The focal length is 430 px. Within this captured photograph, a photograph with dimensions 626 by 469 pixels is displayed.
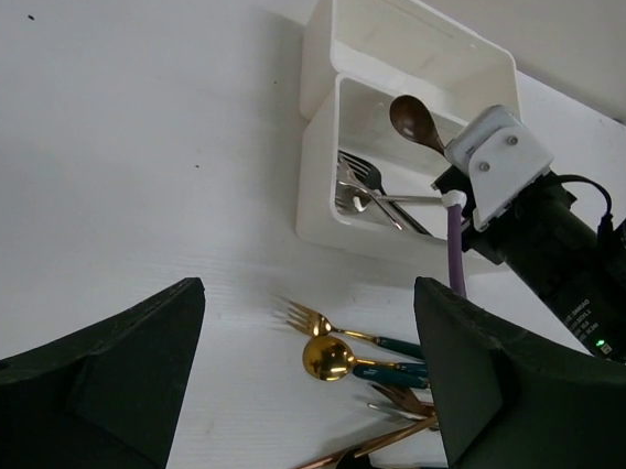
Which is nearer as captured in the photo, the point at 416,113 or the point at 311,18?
the point at 416,113

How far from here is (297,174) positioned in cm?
44.4

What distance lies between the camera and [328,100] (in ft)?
1.268

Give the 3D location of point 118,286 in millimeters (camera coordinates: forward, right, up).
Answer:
(337, -151, -41)

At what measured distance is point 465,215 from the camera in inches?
11.35

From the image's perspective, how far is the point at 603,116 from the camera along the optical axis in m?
0.816

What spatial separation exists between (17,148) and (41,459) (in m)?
0.339

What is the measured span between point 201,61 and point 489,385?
0.428 meters

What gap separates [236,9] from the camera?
0.469 metres

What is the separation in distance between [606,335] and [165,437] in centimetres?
25.5

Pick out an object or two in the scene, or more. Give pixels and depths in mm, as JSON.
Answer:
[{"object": "fork tray", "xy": [320, 178], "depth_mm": 370}, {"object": "gold fork", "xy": [314, 322], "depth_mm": 403}, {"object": "gold spoon", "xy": [327, 357], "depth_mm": 396}]

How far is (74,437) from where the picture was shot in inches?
2.87

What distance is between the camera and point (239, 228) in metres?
0.398

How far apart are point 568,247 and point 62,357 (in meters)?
0.281

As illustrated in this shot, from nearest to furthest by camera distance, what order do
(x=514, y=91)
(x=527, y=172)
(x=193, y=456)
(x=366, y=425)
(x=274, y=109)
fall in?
(x=527, y=172)
(x=193, y=456)
(x=366, y=425)
(x=274, y=109)
(x=514, y=91)

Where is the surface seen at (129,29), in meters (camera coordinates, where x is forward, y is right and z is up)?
(0.403, -0.170, 0.191)

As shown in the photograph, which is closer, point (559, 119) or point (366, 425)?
point (366, 425)

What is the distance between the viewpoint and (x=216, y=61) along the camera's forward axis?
0.438 m
